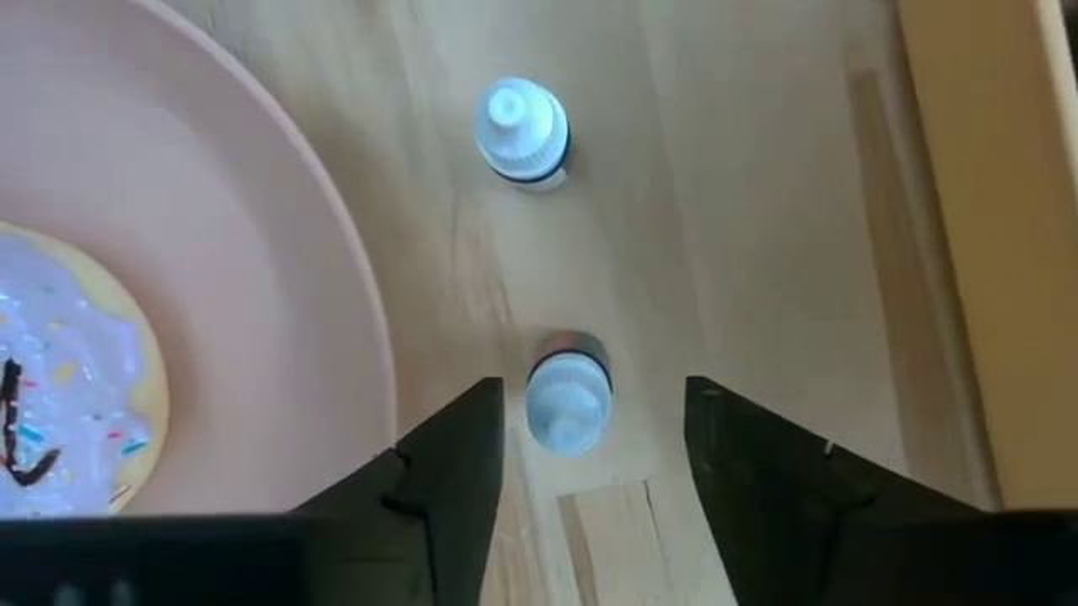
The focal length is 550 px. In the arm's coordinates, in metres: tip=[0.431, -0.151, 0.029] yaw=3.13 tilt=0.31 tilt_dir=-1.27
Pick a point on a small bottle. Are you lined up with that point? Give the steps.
Small bottle: pixel (570, 388)
Spot straight below the gripper: (600, 397)
Gap right in the image ≈ -0.006 m
Gap up in the image ≈ 0.003 m
Image right, in the arm's axes = (cos(yaw), sin(yaw)) = (cos(3.13), sin(3.13)) = (-1.000, 0.012)
Image up, in the arm's axes = (-sin(yaw), cos(yaw)) = (-0.012, -1.000)
Move = gap right × image right + gap up × image up = -0.006 × (-1.000, 0.012) + 0.003 × (-0.012, -1.000) = (0.006, -0.003) m
Goal = tip + move = (0.431, -0.151) + (0.006, -0.003) = (0.437, -0.154) m
Length of the move = √(0.006² + (-0.003)²) = 0.007 m
Lined up (within 0.02 m)? 0.007 < 0.02, so yes
